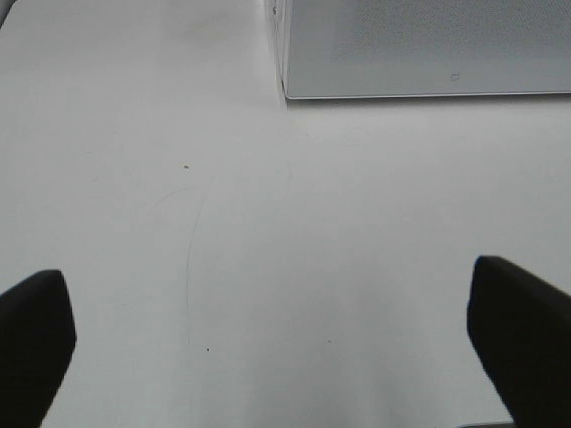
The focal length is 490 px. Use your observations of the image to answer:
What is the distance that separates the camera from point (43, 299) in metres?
0.107

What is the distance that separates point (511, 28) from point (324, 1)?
7.53 inches

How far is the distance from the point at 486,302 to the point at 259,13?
2.060ft

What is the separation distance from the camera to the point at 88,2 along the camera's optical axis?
671 millimetres

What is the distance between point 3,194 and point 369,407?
36.9 cm

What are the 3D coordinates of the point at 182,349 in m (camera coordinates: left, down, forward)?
(0.077, 0.101, 0.375)

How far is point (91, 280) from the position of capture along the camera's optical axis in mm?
408

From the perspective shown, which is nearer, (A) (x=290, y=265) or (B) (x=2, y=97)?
(A) (x=290, y=265)

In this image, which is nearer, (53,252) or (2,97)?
(53,252)

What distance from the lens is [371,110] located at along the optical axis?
1.792 feet

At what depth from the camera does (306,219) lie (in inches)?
17.83

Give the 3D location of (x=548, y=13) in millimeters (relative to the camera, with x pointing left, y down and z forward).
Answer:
(-252, -193, 477)

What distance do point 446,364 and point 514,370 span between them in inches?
11.34

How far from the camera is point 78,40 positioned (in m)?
0.615

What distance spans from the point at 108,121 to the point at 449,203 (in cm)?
35.8

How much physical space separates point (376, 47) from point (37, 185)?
0.356 meters

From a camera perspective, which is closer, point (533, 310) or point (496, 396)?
point (533, 310)

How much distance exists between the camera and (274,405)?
353 millimetres

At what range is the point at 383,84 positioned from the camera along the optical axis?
1.737ft

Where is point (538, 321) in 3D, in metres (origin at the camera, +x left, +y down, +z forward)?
(-0.048, 0.020, 0.097)

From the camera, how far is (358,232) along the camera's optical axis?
0.446 m

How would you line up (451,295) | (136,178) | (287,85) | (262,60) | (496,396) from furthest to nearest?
(262,60) → (287,85) → (136,178) → (451,295) → (496,396)

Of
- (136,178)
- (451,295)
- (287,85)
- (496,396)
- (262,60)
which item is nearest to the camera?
(496,396)
